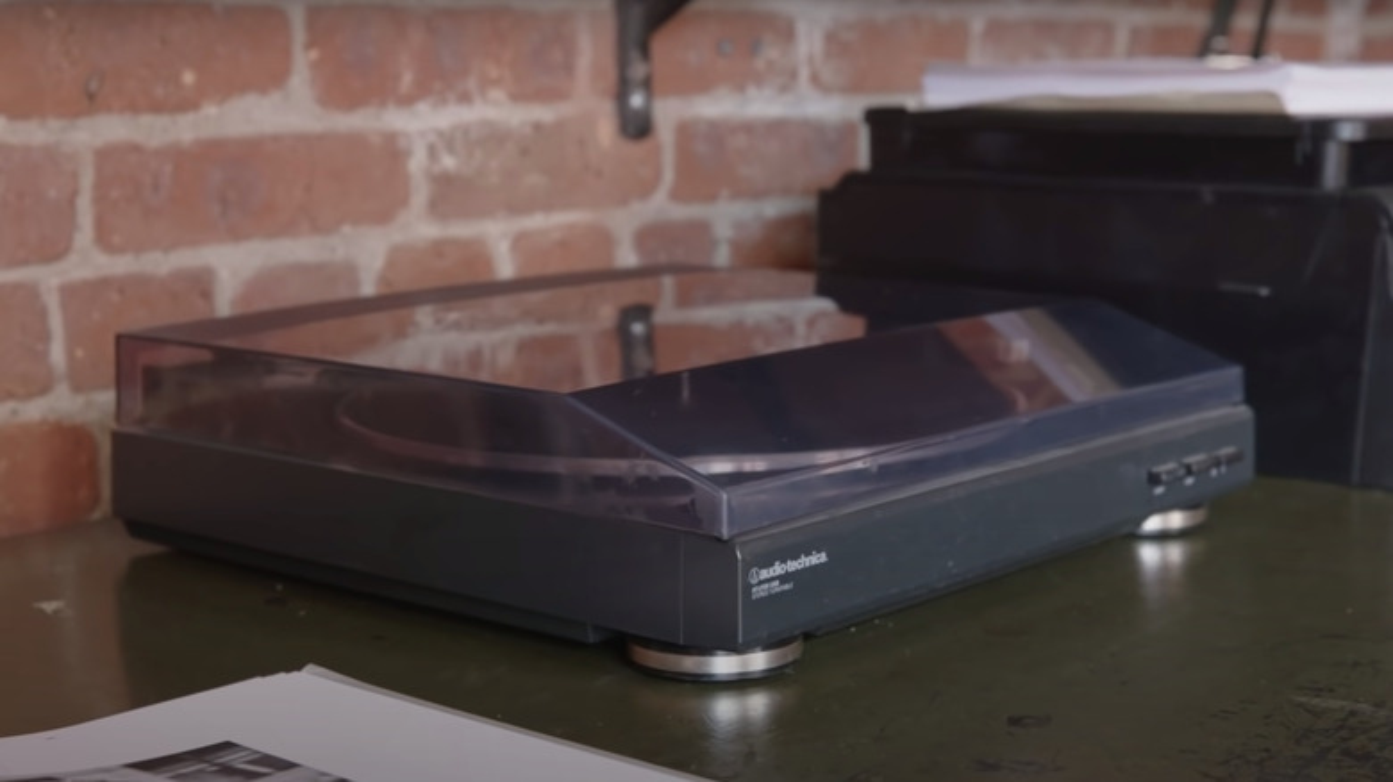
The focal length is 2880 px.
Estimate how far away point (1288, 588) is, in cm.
130.2
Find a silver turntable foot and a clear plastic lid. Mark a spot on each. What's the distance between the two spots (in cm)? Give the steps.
Silver turntable foot: pixel (713, 661), depth: about 116.9 cm
Clear plastic lid: pixel (663, 395), depth: about 119.3 cm
Gap in the image plane: about 11.0 cm
Depth gap = 119.3 - 116.9 = 2.4 cm
Total distance = sqrt(gap in the image plane^2 + depth gap^2) = sqrt(11.0^2 + 2.4^2) = 11.3 cm
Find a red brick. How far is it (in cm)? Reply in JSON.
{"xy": [243, 188], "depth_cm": 153.1}
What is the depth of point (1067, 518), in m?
1.290
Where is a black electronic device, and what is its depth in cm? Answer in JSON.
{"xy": [667, 449], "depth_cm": 114.7}
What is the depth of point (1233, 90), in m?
1.561
